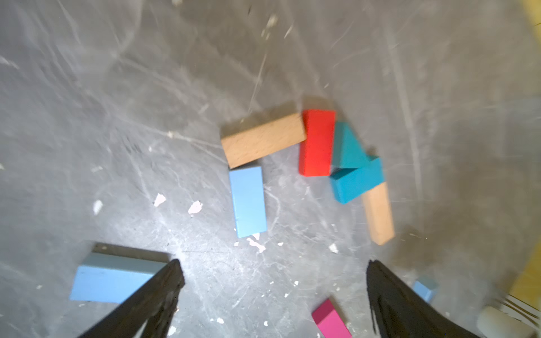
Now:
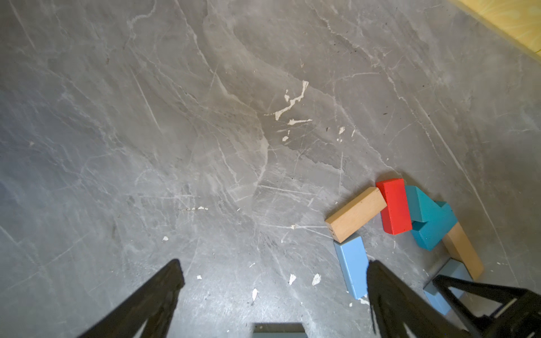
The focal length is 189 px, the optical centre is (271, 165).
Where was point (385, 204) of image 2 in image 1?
[303, 137]
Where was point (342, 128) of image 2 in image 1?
[274, 18]
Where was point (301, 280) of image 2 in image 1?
[172, 204]
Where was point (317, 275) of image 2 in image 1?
[197, 203]
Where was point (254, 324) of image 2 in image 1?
[94, 243]
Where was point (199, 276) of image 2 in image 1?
[1, 165]
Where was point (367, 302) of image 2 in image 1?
[258, 245]
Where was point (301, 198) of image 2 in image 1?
[189, 99]
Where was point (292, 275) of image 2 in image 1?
[161, 196]
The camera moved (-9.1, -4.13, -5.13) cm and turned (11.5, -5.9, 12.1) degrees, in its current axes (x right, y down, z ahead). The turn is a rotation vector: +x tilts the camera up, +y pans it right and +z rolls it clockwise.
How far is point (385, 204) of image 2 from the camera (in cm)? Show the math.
Same point in image 1: (303, 137)
Lens distortion: small
Corrected for the turn = (303, 137) rotated by (-11.5, 5.9, -12.1) degrees = (320, 167)
Disparity in x = 320 - 385 = -65 px
Pixels from centre = 320 - 271 = 49 px
Depth = (focal length * move right - pixels from centre * move ahead) / disparity = (189 * (-9.1) - 49 * (-5.13)) / (-65) = (-1719.9 - (-251.37)) / (-65) = -1468.53 / (-65) = 22.6 cm
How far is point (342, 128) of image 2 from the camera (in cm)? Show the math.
Same point in image 1: (274, 18)
Lens distortion: small, but non-square pixels can throw off triangulation
Depth by eye ~ 23.7 cm
